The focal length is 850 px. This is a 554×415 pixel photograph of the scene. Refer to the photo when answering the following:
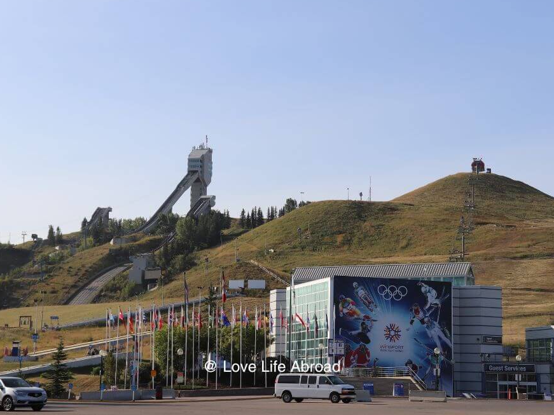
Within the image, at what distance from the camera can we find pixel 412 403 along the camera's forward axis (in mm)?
57294

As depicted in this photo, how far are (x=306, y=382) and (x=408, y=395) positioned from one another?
2285 cm

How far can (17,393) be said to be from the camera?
42275 millimetres

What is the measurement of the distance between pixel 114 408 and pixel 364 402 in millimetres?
19100

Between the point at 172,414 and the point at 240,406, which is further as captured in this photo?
the point at 240,406

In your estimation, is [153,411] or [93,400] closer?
[153,411]

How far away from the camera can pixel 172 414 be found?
132 feet

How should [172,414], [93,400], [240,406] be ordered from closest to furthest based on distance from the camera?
[172,414] → [240,406] → [93,400]

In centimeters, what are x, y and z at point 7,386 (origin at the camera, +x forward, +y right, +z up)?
(4299, -1355, -905)

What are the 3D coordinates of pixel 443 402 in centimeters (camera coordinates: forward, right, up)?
(6194, 1201, -1414)

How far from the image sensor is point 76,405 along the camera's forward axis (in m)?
49.7

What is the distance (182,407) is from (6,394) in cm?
1037

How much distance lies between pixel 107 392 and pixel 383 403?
19.6 meters

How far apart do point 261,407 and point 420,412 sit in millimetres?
9023

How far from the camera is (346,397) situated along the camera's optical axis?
55.0m

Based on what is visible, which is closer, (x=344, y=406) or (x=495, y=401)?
(x=344, y=406)

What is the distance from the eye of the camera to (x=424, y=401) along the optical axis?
62.9 metres

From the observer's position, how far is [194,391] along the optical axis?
2782 inches

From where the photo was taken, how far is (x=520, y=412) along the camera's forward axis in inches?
1864

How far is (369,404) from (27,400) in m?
22.5

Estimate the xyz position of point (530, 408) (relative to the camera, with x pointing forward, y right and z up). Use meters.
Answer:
(53.27, 15.74, -12.51)

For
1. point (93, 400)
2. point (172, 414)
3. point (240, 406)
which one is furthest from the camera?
point (93, 400)

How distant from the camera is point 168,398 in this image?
64530 millimetres
